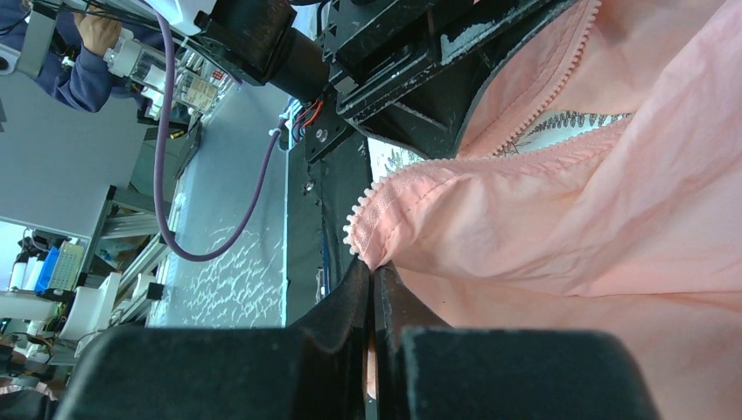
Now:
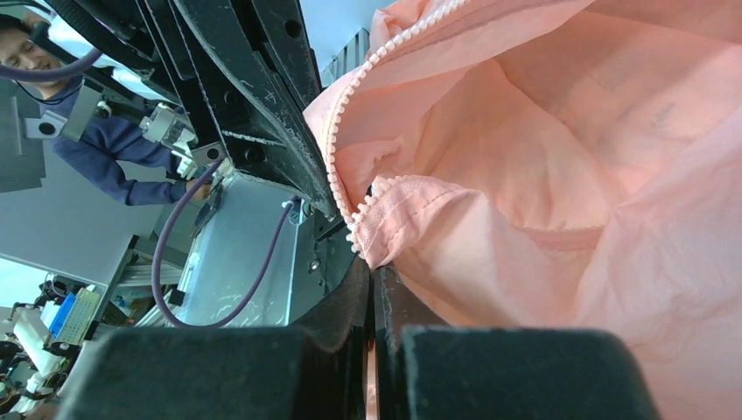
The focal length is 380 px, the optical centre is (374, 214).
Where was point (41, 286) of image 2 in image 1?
[20, 243]
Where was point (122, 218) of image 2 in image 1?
[97, 164]
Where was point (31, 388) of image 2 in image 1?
[31, 332]
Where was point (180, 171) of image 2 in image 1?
[153, 113]
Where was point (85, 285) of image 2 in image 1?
[67, 239]
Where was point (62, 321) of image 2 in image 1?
[49, 275]
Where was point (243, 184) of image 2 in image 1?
[224, 117]
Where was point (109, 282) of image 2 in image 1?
[92, 235]
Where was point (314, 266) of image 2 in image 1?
[309, 187]
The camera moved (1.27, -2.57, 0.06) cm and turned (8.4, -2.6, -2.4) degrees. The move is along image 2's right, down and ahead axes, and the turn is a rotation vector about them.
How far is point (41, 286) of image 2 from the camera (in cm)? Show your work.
Same point in image 1: (20, 243)
Lens distortion: small
Corrected for the turn = (20, 243) rotated by (-8.4, 2.6, 2.4) degrees = (43, 283)
Shift in y = 283 - 286 = -3 px, too small to triangulate
Depth by eye ≈ 241.3 cm
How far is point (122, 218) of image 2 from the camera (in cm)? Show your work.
Same point in image 1: (97, 164)
Lens distortion: small
Corrected for the turn = (97, 164) rotated by (-8.4, 2.6, 2.4) degrees = (126, 210)
Shift in y = 210 - 218 = -8 px, too small to triangulate
Depth by eye ≈ 213.3 cm
